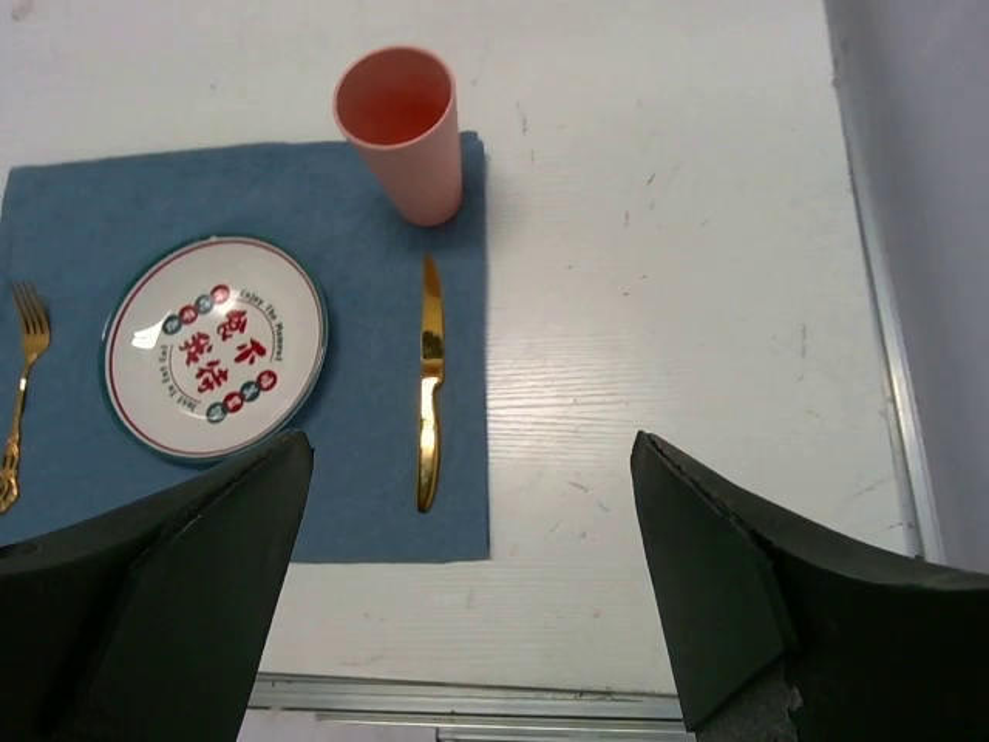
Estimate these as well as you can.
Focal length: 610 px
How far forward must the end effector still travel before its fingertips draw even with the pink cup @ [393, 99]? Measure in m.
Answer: 0.376 meters ahead.
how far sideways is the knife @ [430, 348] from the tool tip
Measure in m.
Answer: For the knife @ [430, 348]: 0.048 meters to the left.
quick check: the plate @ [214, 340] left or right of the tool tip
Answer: Left, as far as I can tell.
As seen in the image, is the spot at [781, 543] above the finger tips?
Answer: Nope.
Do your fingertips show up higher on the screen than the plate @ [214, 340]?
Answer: Nope.
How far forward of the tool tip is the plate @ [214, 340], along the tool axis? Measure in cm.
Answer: About 27.1 centimeters, forward only.
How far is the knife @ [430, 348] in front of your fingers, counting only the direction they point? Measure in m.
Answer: About 0.251 meters.
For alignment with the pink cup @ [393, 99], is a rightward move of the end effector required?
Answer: nope
